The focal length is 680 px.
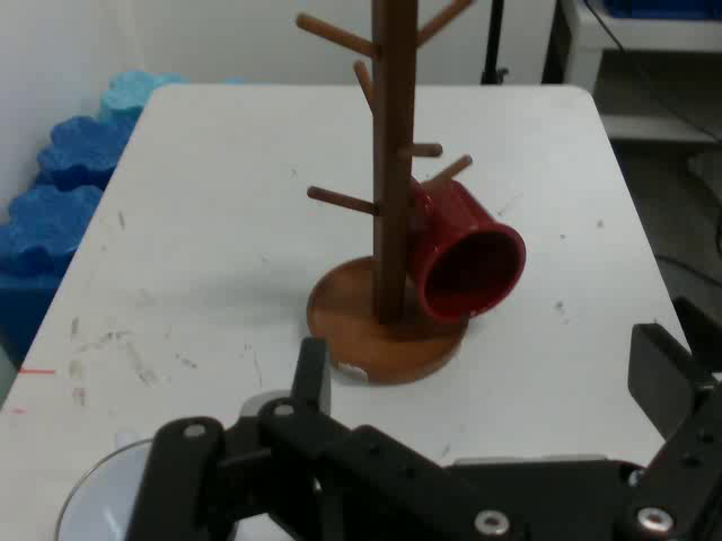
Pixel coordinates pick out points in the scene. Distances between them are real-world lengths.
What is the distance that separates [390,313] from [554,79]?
4.051 ft

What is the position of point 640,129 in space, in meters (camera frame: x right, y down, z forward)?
(0.569, -0.288, 1.406)

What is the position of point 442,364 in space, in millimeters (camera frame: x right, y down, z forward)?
(70, 82, 586)

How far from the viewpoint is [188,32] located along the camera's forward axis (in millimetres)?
1177

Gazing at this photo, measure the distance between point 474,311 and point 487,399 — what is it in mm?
75

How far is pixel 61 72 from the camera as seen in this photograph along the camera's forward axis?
974 millimetres

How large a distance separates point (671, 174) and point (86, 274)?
1504 millimetres

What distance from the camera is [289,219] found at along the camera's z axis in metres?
0.728

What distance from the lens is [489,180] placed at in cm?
77.6

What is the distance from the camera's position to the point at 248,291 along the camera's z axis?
2.145 ft

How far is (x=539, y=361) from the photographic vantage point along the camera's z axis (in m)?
0.597

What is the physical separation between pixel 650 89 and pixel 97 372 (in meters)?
1.323

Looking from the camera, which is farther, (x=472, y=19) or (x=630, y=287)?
(x=472, y=19)

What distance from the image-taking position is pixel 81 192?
0.808 meters

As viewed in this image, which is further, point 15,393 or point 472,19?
point 472,19

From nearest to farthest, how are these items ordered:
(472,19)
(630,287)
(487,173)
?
(630,287), (487,173), (472,19)

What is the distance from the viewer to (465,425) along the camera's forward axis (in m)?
0.551
